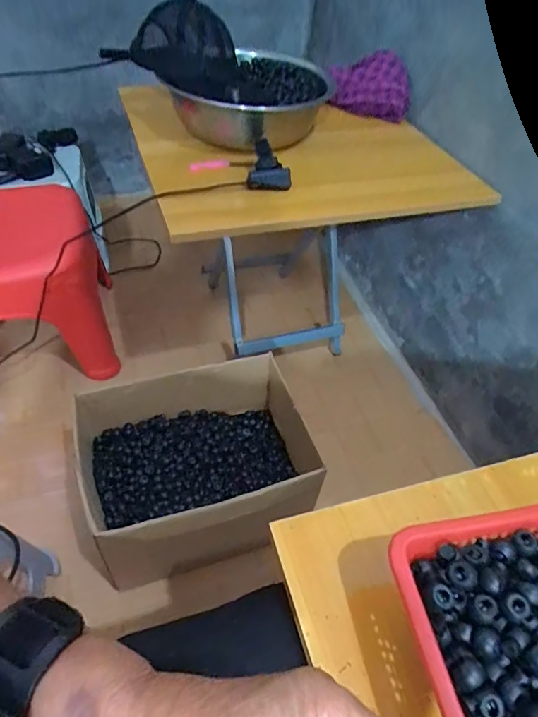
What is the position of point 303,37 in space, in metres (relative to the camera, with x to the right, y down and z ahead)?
(0.118, -1.083, 1.574)

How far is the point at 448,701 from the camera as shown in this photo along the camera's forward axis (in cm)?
26.5

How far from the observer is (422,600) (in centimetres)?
30.3

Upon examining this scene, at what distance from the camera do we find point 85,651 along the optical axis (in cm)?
20.6

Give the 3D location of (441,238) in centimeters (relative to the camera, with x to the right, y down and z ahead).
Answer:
(39.4, -27.3, 106.5)

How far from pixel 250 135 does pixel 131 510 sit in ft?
2.315

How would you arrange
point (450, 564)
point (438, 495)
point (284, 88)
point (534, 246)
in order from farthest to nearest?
point (284, 88), point (534, 246), point (438, 495), point (450, 564)

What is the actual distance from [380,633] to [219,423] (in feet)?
1.929

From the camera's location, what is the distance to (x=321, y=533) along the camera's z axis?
39.9 cm

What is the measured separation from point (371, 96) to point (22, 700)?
122.7 cm

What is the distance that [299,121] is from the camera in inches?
35.03

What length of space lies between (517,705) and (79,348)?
1138 millimetres

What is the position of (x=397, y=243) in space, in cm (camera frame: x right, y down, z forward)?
(33.7, -30.2, 123.0)

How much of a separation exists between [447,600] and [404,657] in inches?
2.93

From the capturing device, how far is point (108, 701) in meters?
0.190

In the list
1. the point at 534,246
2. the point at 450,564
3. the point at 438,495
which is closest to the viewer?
the point at 450,564

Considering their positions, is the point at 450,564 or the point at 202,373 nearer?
the point at 450,564

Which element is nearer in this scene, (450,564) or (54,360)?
(450,564)

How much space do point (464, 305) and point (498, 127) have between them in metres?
0.346

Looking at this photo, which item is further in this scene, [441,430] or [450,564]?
[441,430]

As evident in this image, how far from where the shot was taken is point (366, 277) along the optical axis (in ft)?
4.627

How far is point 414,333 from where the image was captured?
3.990 feet

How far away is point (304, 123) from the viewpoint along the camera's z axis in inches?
35.64
